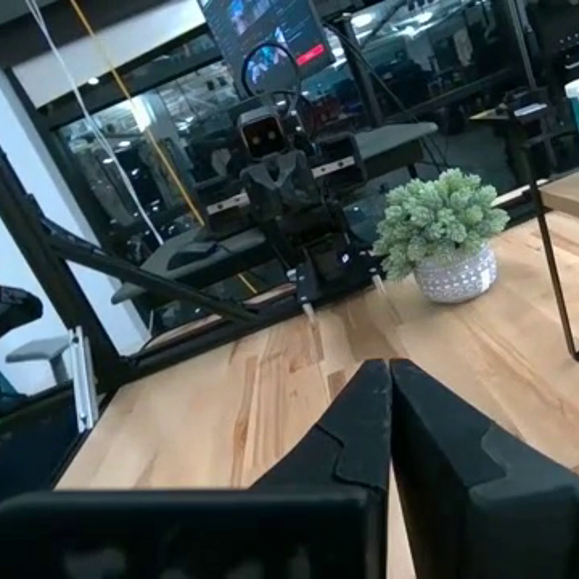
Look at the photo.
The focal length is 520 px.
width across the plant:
3.6 inches
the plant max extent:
5.1 inches
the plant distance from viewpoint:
21.3 inches
